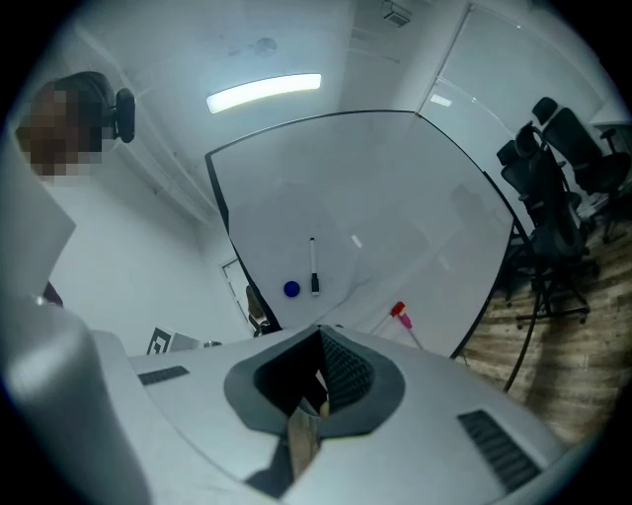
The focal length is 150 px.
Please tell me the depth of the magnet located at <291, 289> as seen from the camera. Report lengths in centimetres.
I'd say 27.0 cm.
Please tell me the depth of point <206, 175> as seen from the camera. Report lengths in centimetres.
I'd say 194.6 cm.
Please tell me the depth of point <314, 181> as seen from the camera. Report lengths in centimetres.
I'd say 36.4 cm.
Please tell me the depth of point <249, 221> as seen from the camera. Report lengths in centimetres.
I'd say 31.0 cm.
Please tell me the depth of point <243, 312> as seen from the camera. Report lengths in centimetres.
I'd say 211.9 cm.
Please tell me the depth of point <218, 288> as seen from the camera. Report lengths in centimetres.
I'd say 218.3 cm.
